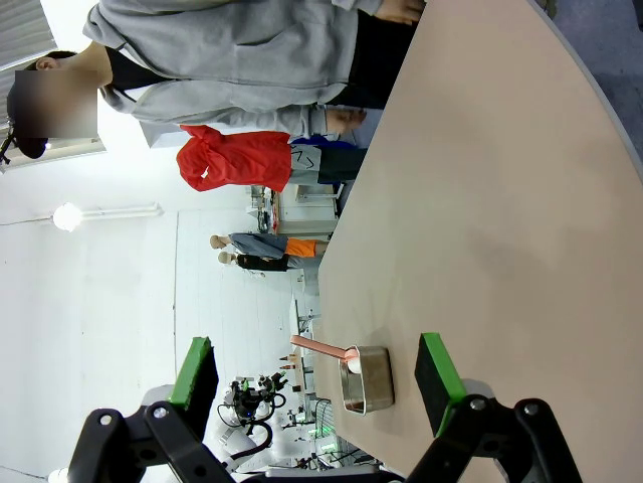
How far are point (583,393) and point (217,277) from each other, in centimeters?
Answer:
approx. 570.8 cm
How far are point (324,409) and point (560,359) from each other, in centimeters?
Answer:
approx. 247.9 cm
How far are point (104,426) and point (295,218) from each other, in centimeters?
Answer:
approx. 503.2 cm
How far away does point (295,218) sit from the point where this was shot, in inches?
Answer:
approx. 199.9 in
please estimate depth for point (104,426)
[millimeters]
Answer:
approx. 77 mm
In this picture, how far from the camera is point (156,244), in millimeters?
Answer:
approx. 5506 mm
